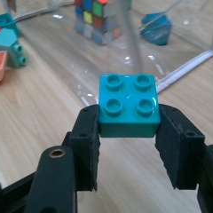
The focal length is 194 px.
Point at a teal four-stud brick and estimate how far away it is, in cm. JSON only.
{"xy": [128, 105], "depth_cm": 8.9}
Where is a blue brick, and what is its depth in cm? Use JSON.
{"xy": [155, 27], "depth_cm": 27.4}
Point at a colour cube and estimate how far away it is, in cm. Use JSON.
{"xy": [98, 16], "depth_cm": 23.9}
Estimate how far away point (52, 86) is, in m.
0.215
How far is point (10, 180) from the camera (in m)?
0.149
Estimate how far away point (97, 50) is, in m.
0.262
